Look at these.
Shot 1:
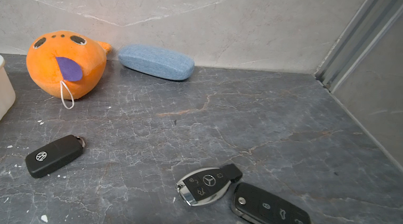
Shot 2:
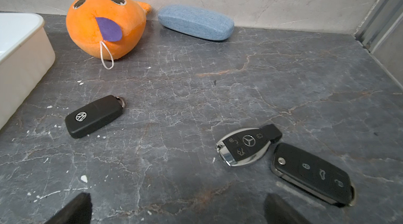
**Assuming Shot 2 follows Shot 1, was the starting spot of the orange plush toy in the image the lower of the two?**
Yes.

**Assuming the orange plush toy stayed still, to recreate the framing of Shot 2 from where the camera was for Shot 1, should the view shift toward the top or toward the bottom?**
Toward the bottom.

